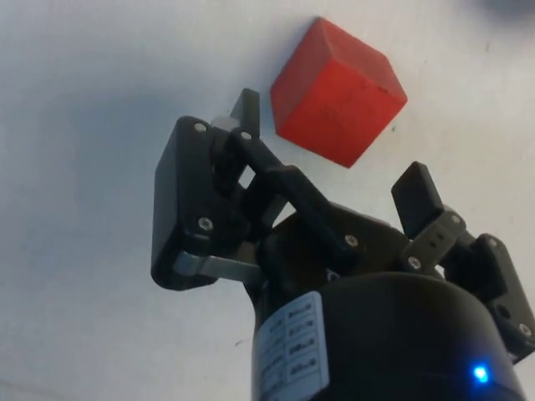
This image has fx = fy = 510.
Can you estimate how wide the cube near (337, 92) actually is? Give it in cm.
About 6.6 centimeters across.
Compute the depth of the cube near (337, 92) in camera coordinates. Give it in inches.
9.7 inches from the camera.
